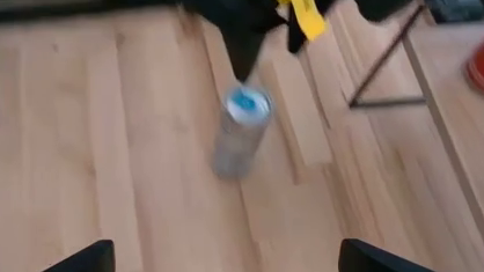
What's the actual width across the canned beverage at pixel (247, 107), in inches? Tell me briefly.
The span of the canned beverage at pixel (247, 107) from edge to edge is 1.7 in.

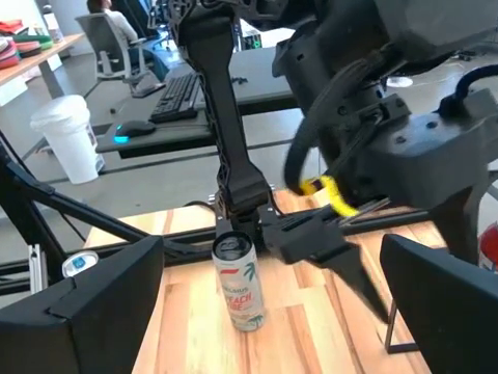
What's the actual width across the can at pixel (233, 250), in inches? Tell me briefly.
The span of the can at pixel (233, 250) from edge to edge is 2.1 in.

